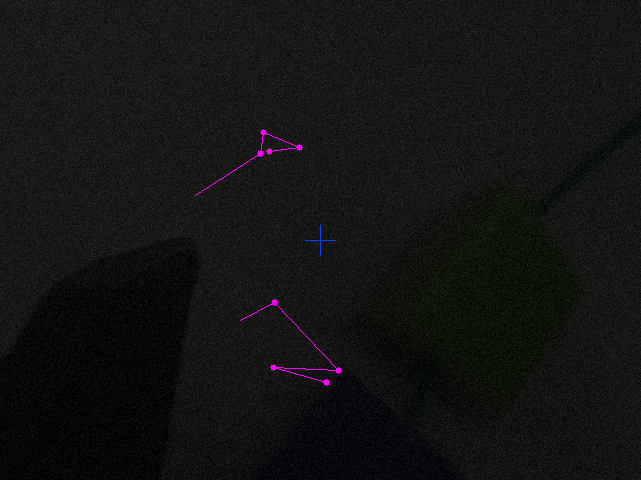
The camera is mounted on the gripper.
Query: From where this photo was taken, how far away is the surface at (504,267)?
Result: 11.8 cm
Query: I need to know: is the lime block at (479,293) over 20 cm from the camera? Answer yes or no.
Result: no
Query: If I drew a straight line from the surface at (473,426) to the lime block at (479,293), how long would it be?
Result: 2.7 cm
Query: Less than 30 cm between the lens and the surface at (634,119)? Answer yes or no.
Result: yes
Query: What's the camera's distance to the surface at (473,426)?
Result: 12.9 cm
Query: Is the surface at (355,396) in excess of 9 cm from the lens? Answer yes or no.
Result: yes
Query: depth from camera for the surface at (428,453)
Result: 10.6 cm
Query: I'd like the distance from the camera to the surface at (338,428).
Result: 11.1 cm
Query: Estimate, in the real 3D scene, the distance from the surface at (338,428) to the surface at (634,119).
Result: 9.1 cm
